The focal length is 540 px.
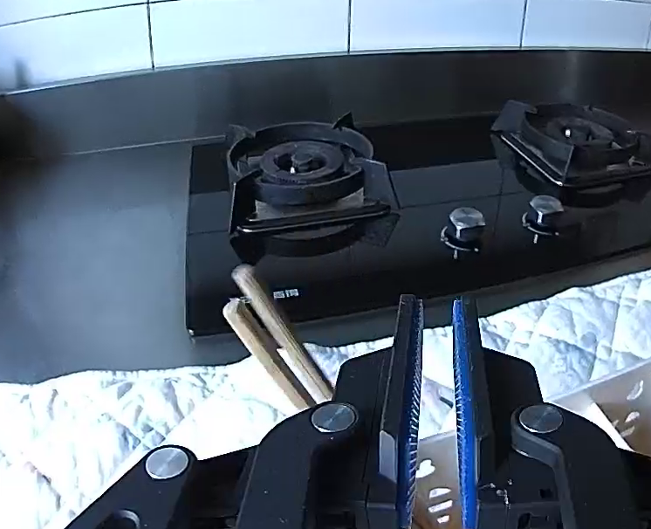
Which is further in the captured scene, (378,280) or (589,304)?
(378,280)

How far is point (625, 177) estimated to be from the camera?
0.699 m

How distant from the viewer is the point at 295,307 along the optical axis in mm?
535

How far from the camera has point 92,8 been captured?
0.725m

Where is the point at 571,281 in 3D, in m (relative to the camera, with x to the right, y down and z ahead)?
(0.264, 0.024, 0.544)

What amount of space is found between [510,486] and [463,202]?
25.02 inches

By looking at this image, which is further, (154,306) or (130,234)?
(130,234)

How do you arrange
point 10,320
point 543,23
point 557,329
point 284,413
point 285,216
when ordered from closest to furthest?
point 284,413 < point 557,329 < point 10,320 < point 285,216 < point 543,23

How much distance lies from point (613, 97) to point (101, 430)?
1063 mm

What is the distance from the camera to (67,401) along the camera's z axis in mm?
407

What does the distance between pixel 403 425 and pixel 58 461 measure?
1.249 ft

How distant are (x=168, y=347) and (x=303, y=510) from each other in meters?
0.457

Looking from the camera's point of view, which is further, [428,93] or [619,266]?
[428,93]

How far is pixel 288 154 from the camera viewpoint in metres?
0.704

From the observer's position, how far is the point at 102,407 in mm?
405

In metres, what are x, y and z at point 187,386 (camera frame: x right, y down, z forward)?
(-0.116, 0.101, 0.427)

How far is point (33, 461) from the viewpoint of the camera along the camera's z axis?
360mm

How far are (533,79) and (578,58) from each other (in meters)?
0.108

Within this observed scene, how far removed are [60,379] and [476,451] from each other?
1.444 ft

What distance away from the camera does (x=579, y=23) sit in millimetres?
876

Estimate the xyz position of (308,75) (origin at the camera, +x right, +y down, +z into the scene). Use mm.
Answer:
(-34, -302, 837)

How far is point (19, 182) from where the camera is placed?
29.61 inches

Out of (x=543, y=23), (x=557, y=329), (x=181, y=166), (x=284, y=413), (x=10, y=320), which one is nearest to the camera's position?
(x=284, y=413)
